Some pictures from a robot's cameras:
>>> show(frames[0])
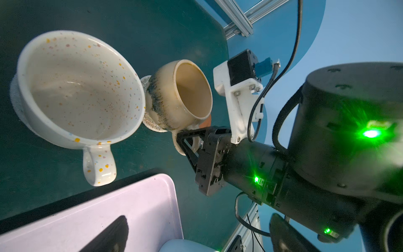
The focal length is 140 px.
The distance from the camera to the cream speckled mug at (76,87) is 0.183m.
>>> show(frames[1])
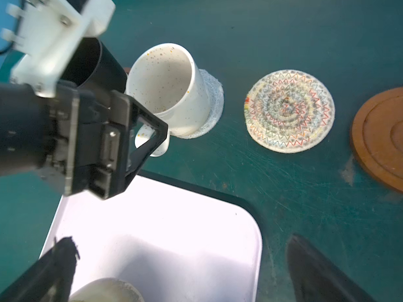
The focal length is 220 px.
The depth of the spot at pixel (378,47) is 0.290m.
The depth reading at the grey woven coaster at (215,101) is 0.325m.
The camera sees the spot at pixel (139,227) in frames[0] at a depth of 0.234m.
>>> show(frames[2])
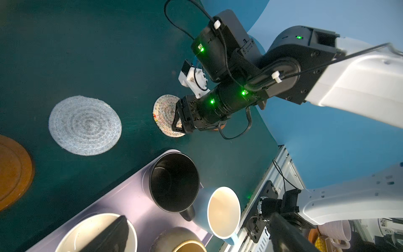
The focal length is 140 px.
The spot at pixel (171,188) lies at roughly 0.306m from the camera.
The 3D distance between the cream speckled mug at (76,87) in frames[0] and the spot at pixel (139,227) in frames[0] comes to 0.215m.
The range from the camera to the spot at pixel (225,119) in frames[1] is 0.321m.
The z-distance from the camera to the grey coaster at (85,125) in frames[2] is 0.256m.
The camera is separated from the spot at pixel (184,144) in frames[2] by 0.364m.
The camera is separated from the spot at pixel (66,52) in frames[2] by 0.269m.
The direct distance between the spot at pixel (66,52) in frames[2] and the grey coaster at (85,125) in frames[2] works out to 0.140m.
